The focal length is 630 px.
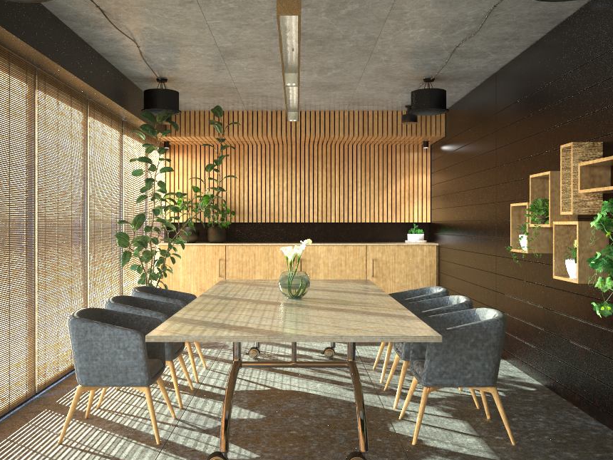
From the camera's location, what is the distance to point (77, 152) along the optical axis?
6.92 metres

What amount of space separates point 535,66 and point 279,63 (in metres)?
2.82

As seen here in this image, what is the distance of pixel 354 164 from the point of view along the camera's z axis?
11.6m

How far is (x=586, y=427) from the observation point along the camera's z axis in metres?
5.07

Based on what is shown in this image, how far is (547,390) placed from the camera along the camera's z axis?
6189mm

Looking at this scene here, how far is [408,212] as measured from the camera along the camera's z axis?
1186 cm

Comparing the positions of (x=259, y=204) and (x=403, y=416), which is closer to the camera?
(x=403, y=416)

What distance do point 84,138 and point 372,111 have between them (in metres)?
5.10

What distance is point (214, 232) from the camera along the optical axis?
11.1 m

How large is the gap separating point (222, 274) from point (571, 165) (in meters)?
6.88

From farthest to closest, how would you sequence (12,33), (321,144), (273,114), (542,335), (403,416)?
(321,144), (273,114), (542,335), (403,416), (12,33)

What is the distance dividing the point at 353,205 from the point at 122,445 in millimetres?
7655

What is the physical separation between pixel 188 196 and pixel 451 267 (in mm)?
4869

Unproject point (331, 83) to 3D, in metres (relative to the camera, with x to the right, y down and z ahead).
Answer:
(0.34, -1.96, 8.44)

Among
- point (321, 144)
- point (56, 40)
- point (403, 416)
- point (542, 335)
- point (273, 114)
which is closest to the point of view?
point (403, 416)

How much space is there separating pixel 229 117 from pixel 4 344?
6.08 meters

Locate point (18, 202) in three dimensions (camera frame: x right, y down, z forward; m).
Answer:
(-2.51, -0.24, 5.46)

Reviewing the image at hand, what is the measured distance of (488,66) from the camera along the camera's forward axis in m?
7.60

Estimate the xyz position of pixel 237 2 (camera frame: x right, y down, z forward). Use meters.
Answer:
(-0.58, -1.93, 5.34)

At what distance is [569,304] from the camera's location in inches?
227

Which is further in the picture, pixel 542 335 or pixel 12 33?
pixel 542 335

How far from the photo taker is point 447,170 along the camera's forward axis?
10398mm

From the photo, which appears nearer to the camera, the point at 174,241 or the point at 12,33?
the point at 12,33
